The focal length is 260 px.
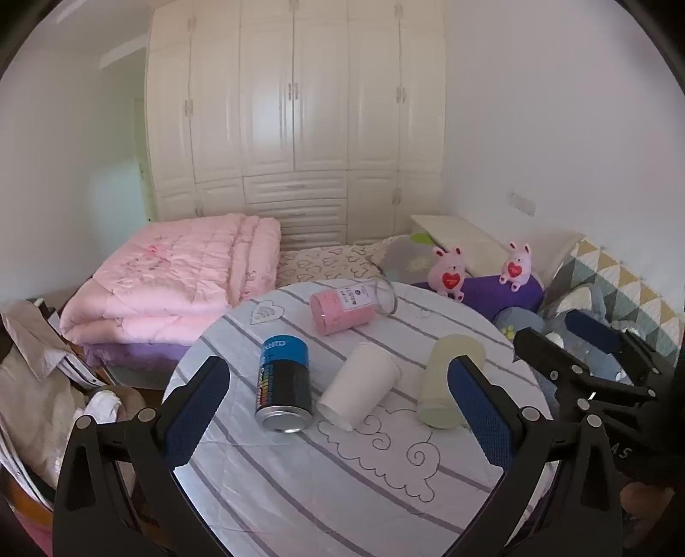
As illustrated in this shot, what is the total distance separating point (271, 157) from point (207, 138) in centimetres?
52.8

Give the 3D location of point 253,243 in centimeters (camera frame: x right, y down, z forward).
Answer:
(-41.5, -19.1, 126.7)

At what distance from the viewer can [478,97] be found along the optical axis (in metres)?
1.228

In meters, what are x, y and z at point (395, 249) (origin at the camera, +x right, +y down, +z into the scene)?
(0.315, -0.173, 1.389)

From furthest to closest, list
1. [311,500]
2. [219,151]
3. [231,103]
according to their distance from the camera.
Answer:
[219,151] → [231,103] → [311,500]

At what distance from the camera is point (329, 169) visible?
72.51 inches

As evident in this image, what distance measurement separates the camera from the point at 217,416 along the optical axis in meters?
0.275

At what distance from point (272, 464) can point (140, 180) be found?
3.276m

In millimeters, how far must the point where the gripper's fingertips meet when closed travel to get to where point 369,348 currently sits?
180

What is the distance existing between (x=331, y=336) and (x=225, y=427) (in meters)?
0.216

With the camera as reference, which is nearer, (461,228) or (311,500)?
(311,500)

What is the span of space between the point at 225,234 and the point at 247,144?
34.58 inches

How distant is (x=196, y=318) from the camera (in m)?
0.793

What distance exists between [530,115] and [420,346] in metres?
1.395

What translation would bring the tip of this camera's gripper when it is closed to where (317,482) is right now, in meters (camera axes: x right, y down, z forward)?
(-0.020, 0.172, 0.085)

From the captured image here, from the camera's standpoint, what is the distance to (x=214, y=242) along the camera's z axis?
1.144 metres

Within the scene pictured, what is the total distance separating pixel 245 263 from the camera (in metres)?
1.087

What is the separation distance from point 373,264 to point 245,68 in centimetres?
167.2

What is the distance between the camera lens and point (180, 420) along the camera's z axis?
65 mm

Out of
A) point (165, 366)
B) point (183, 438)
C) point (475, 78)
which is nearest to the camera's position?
point (183, 438)

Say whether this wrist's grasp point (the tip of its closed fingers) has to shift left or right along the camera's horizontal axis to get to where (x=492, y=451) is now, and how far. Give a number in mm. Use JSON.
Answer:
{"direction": "right", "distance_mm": 52}

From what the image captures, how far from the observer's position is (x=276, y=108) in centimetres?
155.6

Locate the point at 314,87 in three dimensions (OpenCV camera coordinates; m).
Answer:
(-0.161, -1.381, 1.501)

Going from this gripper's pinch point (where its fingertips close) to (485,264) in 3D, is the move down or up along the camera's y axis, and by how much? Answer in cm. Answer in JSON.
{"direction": "up", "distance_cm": 12.1}

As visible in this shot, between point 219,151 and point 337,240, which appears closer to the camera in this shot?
point 219,151

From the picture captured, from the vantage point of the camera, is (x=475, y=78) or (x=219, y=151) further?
(x=219, y=151)

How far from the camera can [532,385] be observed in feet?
0.985
